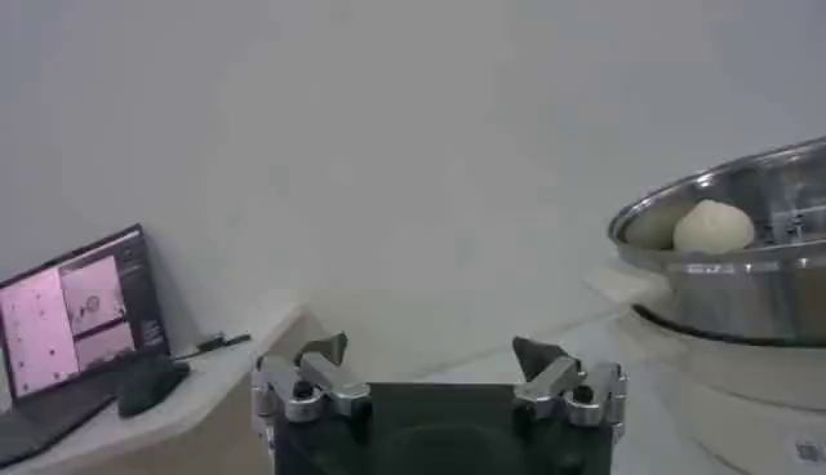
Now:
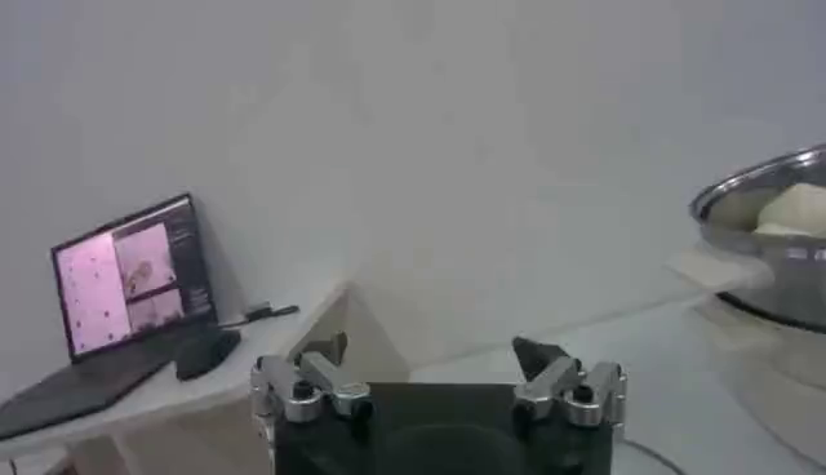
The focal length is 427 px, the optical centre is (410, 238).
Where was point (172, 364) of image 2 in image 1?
[116, 401]
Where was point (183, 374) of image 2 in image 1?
[127, 411]
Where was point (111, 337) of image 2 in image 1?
[57, 376]
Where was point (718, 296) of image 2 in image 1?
[634, 308]
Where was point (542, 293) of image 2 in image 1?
[493, 311]
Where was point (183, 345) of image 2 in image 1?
[133, 379]
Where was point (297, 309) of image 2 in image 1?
[249, 337]
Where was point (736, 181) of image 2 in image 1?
[649, 201]
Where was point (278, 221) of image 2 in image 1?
[231, 250]
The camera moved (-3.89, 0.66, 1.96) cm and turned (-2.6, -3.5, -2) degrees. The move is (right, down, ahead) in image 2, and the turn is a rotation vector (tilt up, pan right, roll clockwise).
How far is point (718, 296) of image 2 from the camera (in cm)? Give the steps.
Same point in image 1: (634, 308)
Lens distortion: small
Without the rotation = (634, 308) rotated by (2.6, 3.5, 2) degrees = (664, 299)
Shift in x = 664 - 718 = -54 px
Pixels from centre = 664 - 410 = 254 px
Depth = (focal length * move right - pixels from centre * move ahead) / shift = (427 * (-3.89) - 254 * 1.96) / (-54) = (-1661.03 - 497.84) / (-54) = -2158.87 / (-54) = 40.0 cm
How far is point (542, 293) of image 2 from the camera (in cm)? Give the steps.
Same point in image 1: (493, 311)
Lens distortion: small
Without the rotation = (493, 311) rotated by (2.6, 3.5, 2) degrees = (517, 295)
Shift in x = 517 - 542 = -25 px
Pixels from centre = 517 - 410 = 107 px
Depth = (focal length * move right - pixels from centre * move ahead) / shift = (427 * (-3.89) - 107 * 1.96) / (-25) = (-1661.03 - 209.72) / (-25) = -1870.75 / (-25) = 74.8 cm
